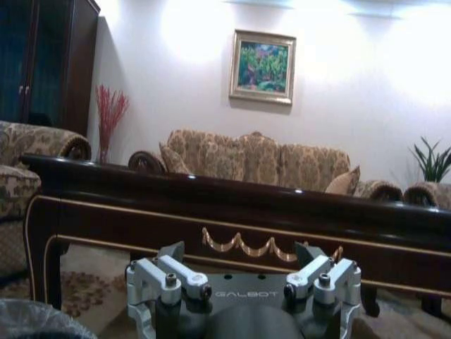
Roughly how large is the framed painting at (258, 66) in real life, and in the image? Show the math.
Physical size ≈ 76.4 cm
Opposite edges: (232, 64), (294, 70)
Apparent size = √((294 - 232)² + (70 - 64)²) = 62 px
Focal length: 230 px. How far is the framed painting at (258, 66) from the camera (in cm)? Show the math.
Distance from the camera = focal length · physical size / apparent size = 230 · 76.4 / 62 = 283.4 cm
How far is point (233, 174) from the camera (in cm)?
229.2
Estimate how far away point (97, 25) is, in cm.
296.2
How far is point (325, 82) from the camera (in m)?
2.792
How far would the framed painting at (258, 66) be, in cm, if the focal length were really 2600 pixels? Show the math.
Distance from the camera = focal length · physical size / apparent size = 2600 · 76.4 / 62 = 3203.9 cm
